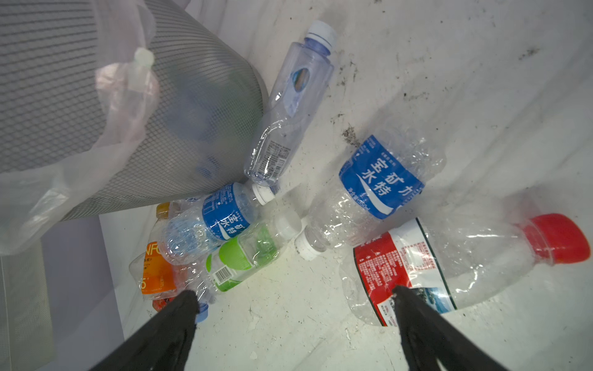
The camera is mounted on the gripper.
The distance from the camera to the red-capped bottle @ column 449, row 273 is 16.8 cm.
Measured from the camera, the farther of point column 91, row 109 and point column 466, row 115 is point column 466, row 115.
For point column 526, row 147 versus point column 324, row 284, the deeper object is point column 324, row 284.
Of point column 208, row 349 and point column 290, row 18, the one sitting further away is point column 208, row 349.
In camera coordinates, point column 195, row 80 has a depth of 19.2 cm.
